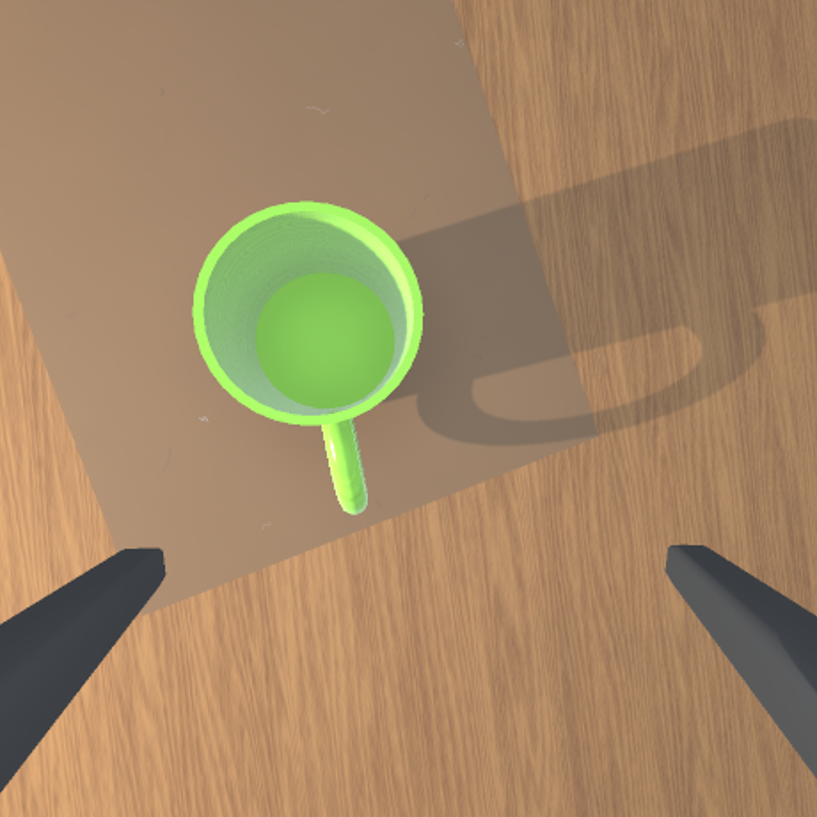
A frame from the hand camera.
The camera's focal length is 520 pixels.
gripper move toward the mug = 0.051 m to the left, 0.030 m up, 0.152 m forward
claw tip to the surface at [693, 27] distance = 0.319 m
sideways move to the surface at [302, 741] = 0.056 m to the left
end effector to the surface at [302, 741] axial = 0.111 m
